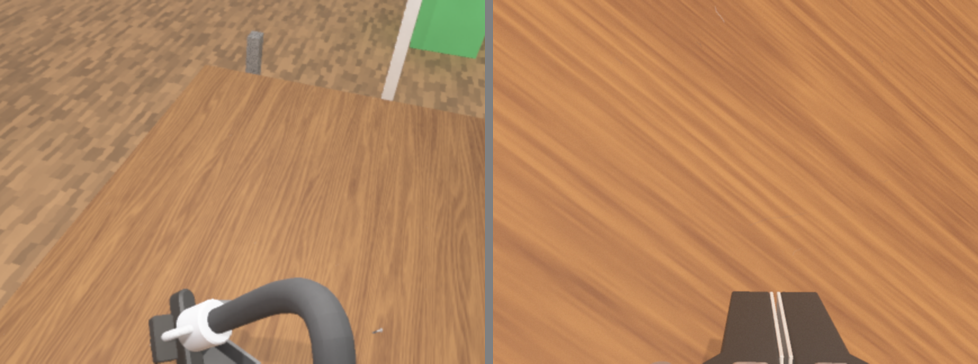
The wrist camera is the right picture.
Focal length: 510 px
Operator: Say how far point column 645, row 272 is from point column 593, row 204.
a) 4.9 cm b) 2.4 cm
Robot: b
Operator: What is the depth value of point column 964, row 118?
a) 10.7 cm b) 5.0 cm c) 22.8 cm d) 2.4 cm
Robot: c
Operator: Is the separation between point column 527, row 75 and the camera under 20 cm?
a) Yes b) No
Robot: a
